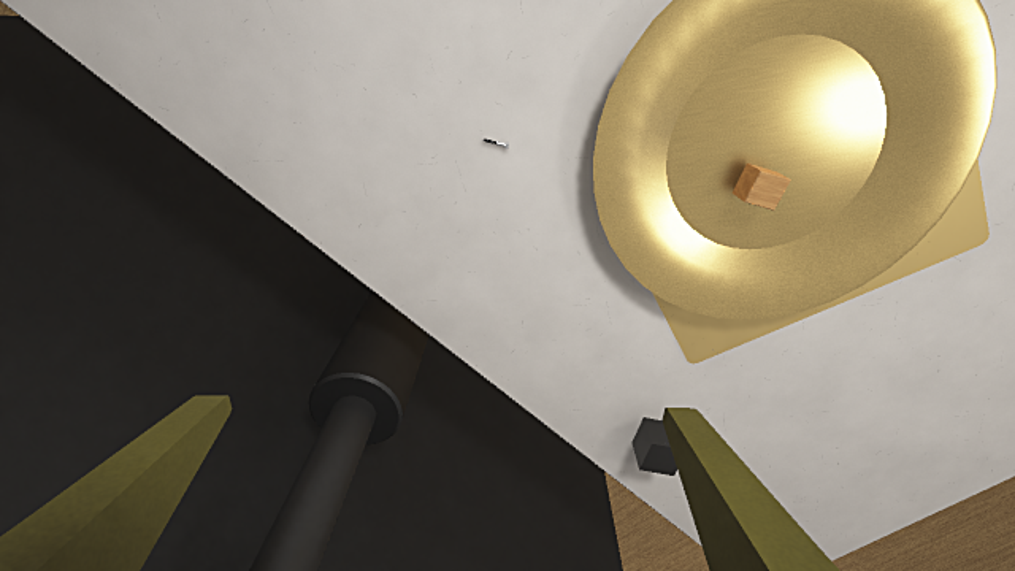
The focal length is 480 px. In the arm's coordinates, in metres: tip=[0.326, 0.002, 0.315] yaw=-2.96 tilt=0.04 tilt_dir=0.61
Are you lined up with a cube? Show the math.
Cube: pixel (760, 186)
Where the gripper would land: (500, 152)
Error right in the picture ≈ 0.186 m
Error up in the picture ≈ -0.010 m
Picture right, in the arm's axes = (cos(yaw), sin(yaw)) = (cos(-2.96), sin(-2.96)) = (-0.984, -0.181)
Picture up, in the arm's axes = (-sin(yaw), cos(yaw)) = (0.181, -0.984)
Move = error right * picture right + error up * picture up = 0.186 * (-0.984, -0.181) + (-0.010) * (0.181, -0.984) = (-0.185, -0.024) m
New position = tip + move = (0.326, 0.002) + (-0.185, -0.024) = (0.141, -0.022) m
Distance to move = sqrt((-0.185)^2 + (-0.024)^2) = 0.187 m
Lined up (within 0.02 m)? 0.187 >= 0.02, so no
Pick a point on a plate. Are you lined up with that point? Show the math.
Plate: pixel (804, 114)
Where the gripper would land: (500, 152)
Error right in the picture ≈ 0.215 m
Error up in the picture ≈ 0.037 m
Picture right, in the arm's axes = (cos(yaw), sin(yaw)) = (cos(-2.96), sin(-2.96)) = (-0.984, -0.181)
Picture up, in the arm's axes = (-sin(yaw), cos(yaw)) = (0.181, -0.984)
Move = error right * picture right + error up * picture up = 0.215 * (-0.984, -0.181) + 0.037 * (0.181, -0.984) = (-0.205, -0.075) m
New position = tip + move = (0.326, 0.002) + (-0.205, -0.075) = (0.121, -0.073) m
Distance to move = sqrt((-0.205)^2 + (-0.075)^2) = 0.218 m
Lined up (within 0.02 m)? 0.218 >= 0.02, so no
